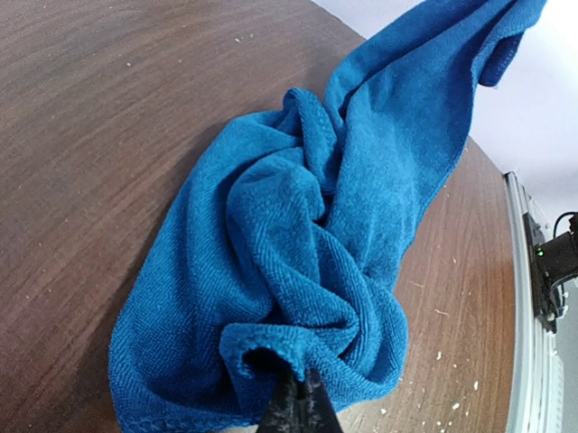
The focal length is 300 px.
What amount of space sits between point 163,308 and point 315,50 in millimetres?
294

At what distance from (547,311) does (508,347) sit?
13.9 centimetres

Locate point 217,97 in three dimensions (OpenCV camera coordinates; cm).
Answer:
(-5.3, -8.5, 18.5)

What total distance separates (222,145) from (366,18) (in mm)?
408

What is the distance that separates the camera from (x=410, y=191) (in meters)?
0.21

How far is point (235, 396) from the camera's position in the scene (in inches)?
3.93

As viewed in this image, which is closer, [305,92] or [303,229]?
[303,229]

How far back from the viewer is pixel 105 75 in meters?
0.15

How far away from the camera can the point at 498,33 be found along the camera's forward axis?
0.541 ft

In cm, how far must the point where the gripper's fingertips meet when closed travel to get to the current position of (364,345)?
2.9

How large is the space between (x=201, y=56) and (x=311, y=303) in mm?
197

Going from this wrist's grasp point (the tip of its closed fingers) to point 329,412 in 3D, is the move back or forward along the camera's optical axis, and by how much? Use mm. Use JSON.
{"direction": "back", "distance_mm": 27}

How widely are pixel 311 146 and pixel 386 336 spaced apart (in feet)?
0.34

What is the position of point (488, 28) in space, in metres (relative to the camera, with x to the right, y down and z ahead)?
(0.153, -0.158, 0.174)

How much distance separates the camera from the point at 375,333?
0.11 m

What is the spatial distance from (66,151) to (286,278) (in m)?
0.13

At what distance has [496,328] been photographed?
0.739 feet

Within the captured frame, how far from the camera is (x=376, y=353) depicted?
111 mm

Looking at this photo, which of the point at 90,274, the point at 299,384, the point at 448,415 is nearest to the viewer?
the point at 299,384

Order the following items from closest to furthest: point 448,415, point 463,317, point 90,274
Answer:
point 90,274
point 448,415
point 463,317

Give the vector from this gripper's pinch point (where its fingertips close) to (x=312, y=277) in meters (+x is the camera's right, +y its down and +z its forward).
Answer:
(0.005, -0.033, 0.024)

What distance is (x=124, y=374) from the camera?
0.09 metres

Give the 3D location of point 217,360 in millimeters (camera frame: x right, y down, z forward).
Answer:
(-29, 50, 103)

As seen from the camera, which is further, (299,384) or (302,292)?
(302,292)

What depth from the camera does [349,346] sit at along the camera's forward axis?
0.11 metres

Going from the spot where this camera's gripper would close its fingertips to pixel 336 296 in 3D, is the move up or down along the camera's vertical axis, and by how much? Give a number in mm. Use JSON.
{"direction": "up", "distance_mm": 27}

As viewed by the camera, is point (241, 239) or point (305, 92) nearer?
point (241, 239)
